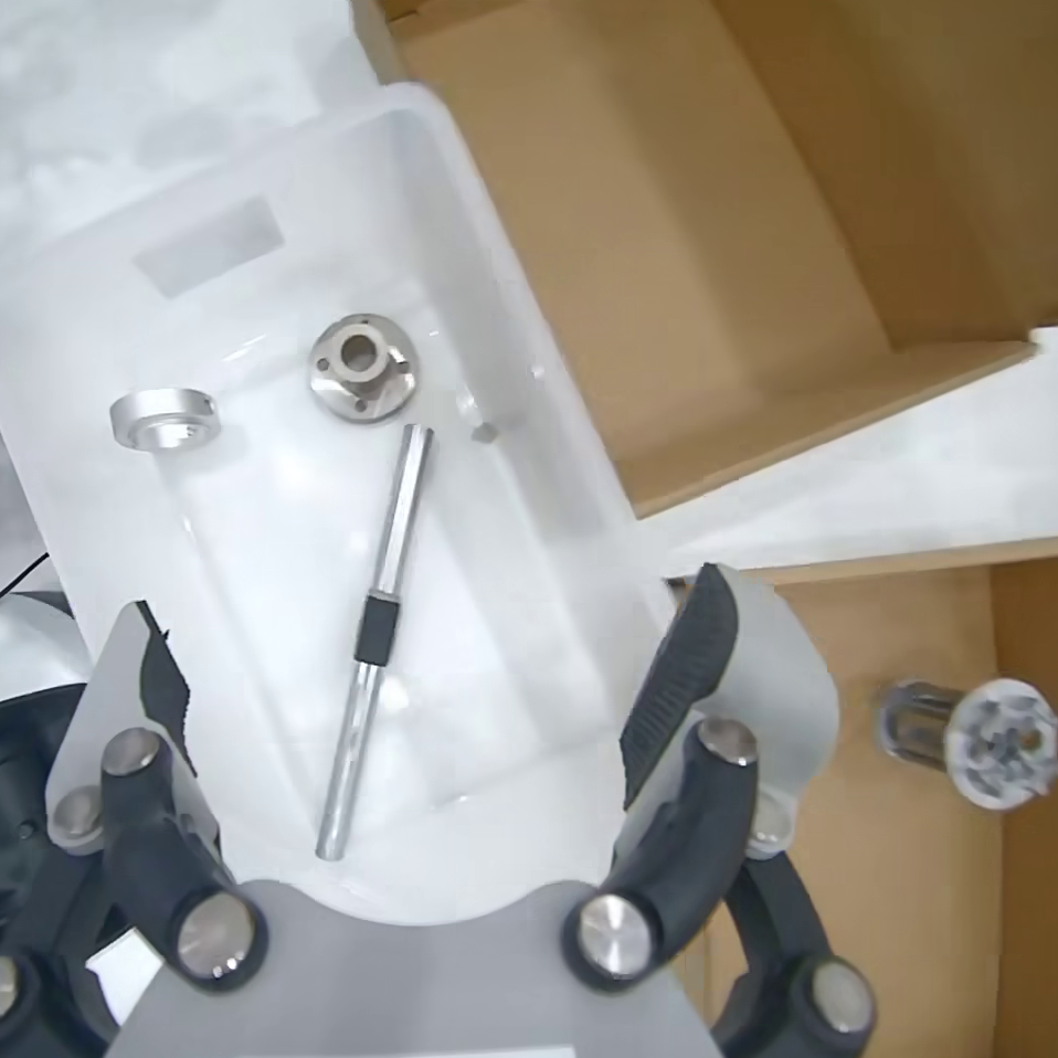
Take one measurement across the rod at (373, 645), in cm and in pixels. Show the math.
True size ≈ 22.1 cm
Edges: (332, 860), (417, 425)
Size in the image = √((417 − 332)² + (860 − 425)²) = 443 px
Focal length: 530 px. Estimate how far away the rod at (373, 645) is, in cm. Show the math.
Depth = focal length × true size ÷ size in the image = 530 × 22.1 ÷ 443 = 26.4 cm
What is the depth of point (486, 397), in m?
0.28
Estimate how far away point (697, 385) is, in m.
0.27
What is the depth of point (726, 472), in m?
0.20
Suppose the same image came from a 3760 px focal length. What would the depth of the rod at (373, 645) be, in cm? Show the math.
Depth = focal length × true size ÷ size in the image = 3760 × 22.1 ÷ 443 = 187.6 cm
